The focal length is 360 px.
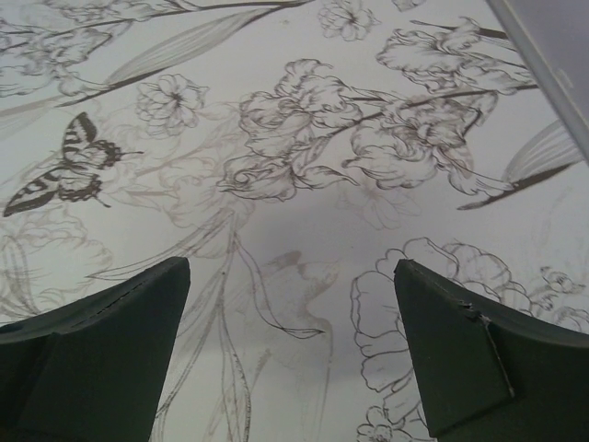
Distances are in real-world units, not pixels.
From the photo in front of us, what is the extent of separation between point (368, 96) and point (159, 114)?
160mm

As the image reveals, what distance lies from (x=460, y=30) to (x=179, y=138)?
265 millimetres

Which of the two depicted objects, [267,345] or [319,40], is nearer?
[267,345]

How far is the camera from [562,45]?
1.004 feet

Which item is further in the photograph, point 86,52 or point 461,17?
point 461,17

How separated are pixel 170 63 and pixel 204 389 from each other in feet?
0.81

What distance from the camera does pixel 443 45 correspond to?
1.020 ft

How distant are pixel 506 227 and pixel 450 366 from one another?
0.17 m

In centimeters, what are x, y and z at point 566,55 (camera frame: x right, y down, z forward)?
(22.6, -14.0, 30.0)

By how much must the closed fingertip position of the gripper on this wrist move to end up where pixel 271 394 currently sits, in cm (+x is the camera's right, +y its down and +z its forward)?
(-0.7, 7.0, 3.5)

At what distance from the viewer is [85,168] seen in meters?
0.24

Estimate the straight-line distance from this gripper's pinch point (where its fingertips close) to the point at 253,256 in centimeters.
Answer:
7.3

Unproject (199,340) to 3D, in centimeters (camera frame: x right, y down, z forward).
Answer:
(-5.3, 6.4, 19.6)

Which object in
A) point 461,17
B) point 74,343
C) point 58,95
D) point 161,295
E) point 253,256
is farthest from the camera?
point 461,17

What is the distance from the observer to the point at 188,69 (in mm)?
289

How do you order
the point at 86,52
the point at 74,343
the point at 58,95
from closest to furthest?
1. the point at 74,343
2. the point at 58,95
3. the point at 86,52

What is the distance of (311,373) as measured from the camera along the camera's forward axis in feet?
0.62

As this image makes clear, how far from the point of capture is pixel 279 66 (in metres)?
0.29

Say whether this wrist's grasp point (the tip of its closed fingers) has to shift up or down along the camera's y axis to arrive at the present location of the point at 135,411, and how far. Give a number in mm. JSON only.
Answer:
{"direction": "down", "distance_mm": 35}

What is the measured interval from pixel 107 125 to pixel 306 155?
0.482 ft

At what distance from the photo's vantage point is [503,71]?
298mm

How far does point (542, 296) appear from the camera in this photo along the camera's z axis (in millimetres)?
210

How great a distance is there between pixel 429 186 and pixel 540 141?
0.328 feet

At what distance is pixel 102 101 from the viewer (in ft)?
0.89

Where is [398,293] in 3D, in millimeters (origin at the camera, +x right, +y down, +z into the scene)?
(42, 29, 150)

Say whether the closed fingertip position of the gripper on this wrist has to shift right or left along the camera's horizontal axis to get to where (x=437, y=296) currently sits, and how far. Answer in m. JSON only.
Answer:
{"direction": "right", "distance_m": 0.047}

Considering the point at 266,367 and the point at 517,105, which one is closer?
the point at 266,367
